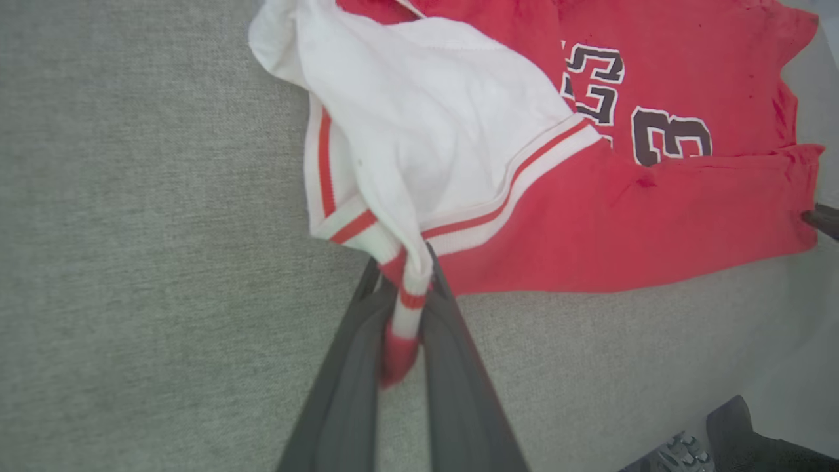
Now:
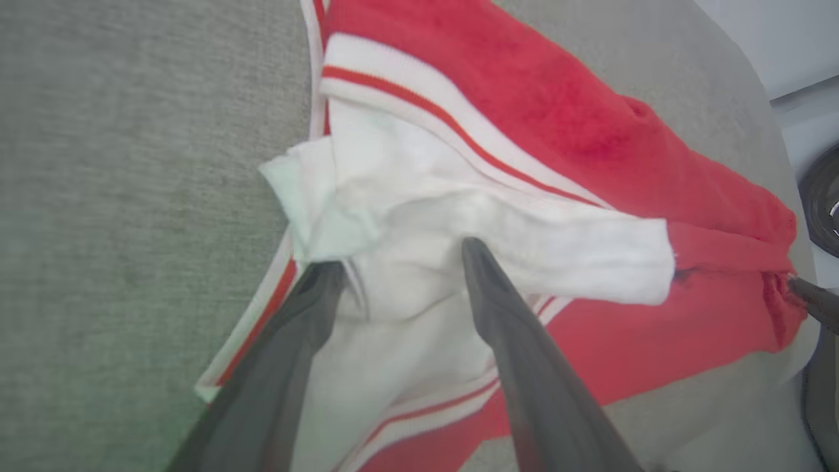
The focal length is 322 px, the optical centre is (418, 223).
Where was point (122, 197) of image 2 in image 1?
[193, 404]
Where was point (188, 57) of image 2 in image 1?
[201, 285]
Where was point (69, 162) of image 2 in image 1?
[152, 393]
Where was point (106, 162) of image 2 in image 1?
[175, 385]
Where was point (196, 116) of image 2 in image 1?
[222, 329]
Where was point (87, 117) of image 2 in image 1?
[152, 359]
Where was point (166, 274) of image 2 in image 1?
[237, 442]
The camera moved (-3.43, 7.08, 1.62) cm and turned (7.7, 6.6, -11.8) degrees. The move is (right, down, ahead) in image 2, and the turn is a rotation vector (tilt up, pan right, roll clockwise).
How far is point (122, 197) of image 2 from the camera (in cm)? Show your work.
Match in image 1: (193, 404)
Lens distortion: too large to triangulate
Estimated depth ≈ 8.2 cm
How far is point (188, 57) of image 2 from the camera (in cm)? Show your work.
Match in image 1: (201, 285)
Lens distortion: small
Without the rotation = (201, 285) rotated by (-7.7, -6.6, 11.8) degrees = (121, 283)
Parallax in y = 283 - 57 = 226 px
Pixels from centre = 283 - 223 = 60 px
Depth = (focal length × move down - pixels from centre × move ahead) / parallax = (322 × 7.08 - 60 × 1.62) / 226 = (2279.76 - 97.2) / 226 = 2182.56 / 226 = 9.7 cm
